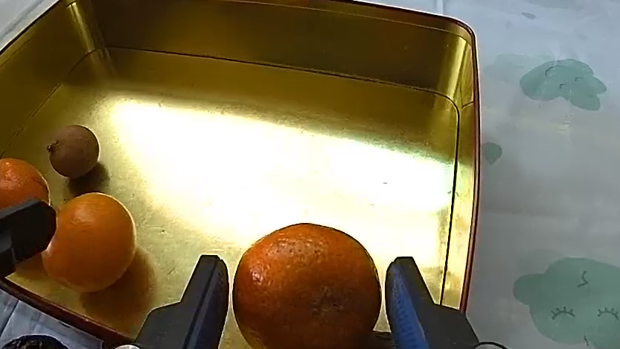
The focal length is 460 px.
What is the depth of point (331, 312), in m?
0.11
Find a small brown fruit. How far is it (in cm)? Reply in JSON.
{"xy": [74, 148], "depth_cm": 19.5}
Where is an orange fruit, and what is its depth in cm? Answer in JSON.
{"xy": [306, 283], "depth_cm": 11.2}
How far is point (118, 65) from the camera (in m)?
0.27
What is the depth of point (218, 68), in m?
0.26
